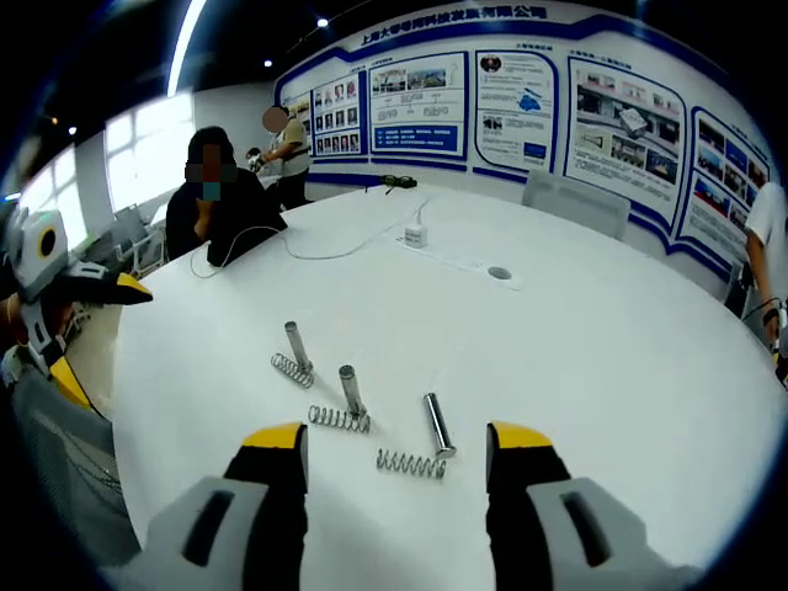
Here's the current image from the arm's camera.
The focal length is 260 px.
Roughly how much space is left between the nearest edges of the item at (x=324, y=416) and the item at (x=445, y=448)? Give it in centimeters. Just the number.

4.8

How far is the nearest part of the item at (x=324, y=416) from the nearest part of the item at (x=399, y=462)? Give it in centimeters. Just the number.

2.1

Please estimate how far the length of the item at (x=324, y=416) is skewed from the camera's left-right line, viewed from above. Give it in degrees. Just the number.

7

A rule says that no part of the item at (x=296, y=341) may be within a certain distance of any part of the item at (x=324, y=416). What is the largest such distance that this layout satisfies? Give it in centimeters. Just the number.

4.4

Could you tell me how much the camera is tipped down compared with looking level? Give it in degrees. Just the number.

34

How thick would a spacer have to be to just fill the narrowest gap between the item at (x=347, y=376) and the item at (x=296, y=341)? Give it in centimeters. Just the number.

6.6

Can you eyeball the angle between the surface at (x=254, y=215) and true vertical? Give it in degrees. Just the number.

19

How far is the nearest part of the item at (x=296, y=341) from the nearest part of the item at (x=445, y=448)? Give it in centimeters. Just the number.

11.7

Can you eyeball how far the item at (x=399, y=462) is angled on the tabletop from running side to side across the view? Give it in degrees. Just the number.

14

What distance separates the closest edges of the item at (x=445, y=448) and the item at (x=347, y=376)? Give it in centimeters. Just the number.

5.1

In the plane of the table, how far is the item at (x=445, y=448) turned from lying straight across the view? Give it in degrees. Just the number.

84

